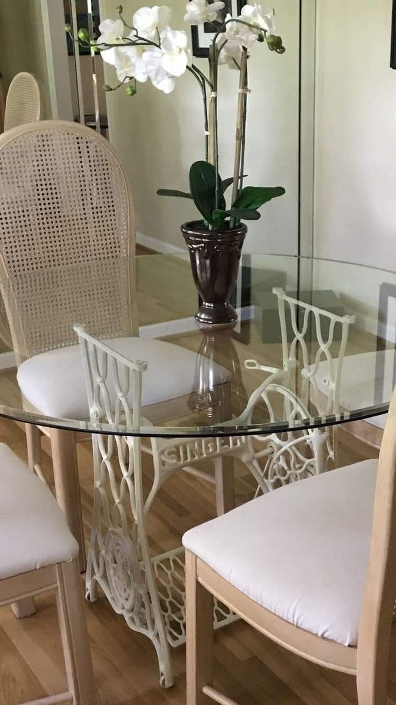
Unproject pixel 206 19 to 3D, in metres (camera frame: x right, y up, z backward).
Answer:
(0.02, 0.67, -1.53)

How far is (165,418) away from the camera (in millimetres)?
1343

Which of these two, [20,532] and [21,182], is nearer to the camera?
[20,532]

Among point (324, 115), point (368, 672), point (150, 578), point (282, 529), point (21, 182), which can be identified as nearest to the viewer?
point (368, 672)

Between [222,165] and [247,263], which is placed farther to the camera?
[222,165]

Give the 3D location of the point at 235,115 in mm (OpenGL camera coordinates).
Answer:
(163, 1030, -3332)

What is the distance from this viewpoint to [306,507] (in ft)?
4.46

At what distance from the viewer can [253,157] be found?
11.3 ft

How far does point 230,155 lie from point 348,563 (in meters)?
2.46

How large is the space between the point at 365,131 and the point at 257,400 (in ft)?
6.73

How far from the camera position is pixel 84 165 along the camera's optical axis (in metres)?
2.19

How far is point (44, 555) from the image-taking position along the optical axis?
1.33 m

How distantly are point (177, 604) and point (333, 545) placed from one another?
65 centimetres

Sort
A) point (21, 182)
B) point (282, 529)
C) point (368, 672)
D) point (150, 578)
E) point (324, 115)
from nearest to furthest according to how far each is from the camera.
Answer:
point (368, 672)
point (282, 529)
point (150, 578)
point (21, 182)
point (324, 115)

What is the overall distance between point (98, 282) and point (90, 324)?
0.95ft

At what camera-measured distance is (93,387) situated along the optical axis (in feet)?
4.96

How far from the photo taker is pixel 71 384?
5.39 feet

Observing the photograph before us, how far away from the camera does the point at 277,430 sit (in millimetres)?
1264

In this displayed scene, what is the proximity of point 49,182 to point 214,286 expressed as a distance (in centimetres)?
68

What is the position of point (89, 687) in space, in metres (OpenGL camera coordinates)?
(-0.21, -0.64, -1.47)

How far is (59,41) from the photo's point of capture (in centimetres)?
290

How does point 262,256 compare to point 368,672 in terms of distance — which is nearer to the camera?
point 368,672

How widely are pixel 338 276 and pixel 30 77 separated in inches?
58.1
